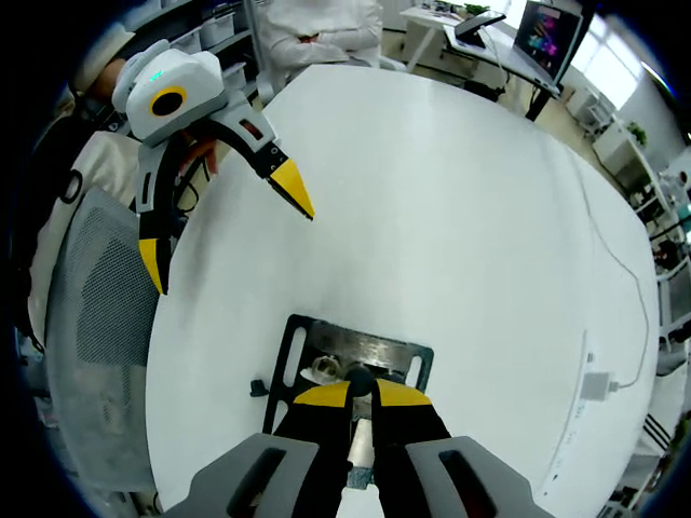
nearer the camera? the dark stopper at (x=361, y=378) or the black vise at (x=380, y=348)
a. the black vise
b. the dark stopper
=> b
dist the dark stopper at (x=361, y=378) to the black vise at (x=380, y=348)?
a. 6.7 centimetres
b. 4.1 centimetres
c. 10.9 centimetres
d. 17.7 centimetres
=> b
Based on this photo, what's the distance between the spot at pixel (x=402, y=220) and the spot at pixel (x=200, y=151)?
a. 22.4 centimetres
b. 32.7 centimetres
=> a
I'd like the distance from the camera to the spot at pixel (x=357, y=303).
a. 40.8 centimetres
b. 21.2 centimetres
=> b
